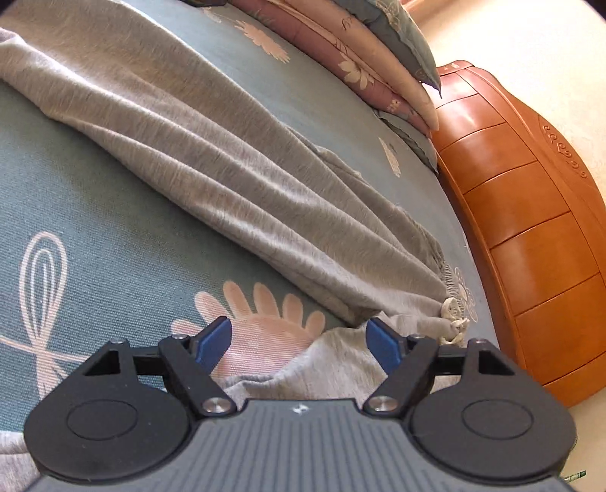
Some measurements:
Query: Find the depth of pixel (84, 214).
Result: 124mm
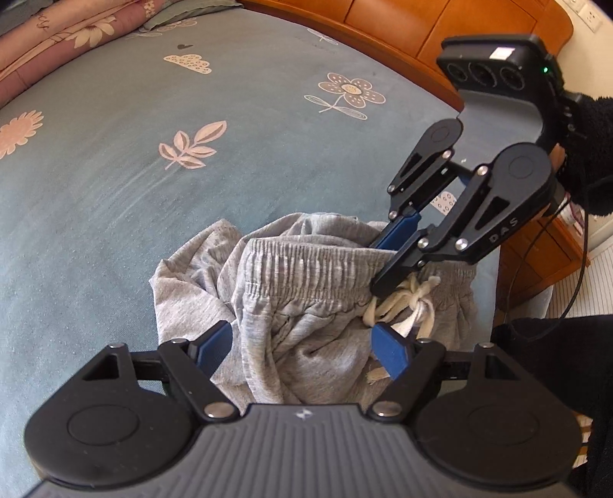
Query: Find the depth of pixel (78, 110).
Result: 335mm
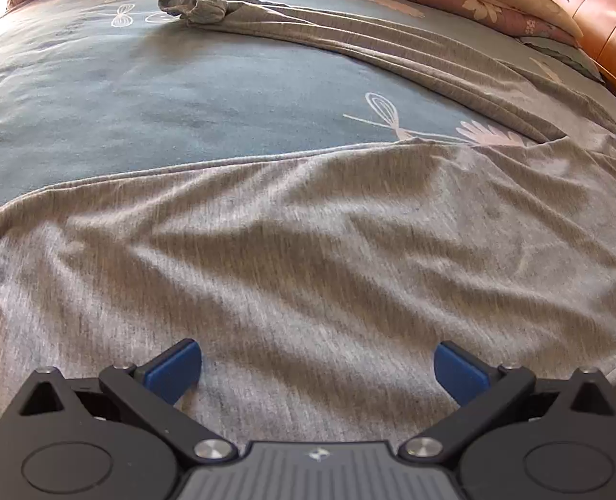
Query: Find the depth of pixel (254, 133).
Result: 248mm
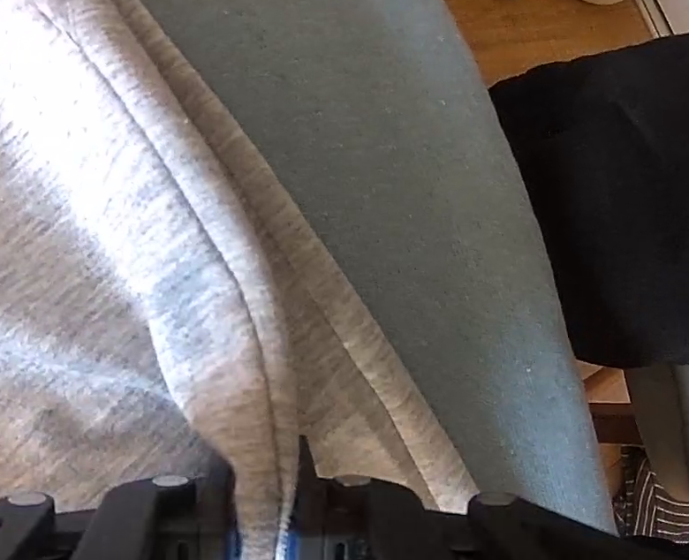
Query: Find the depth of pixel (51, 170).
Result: 129mm
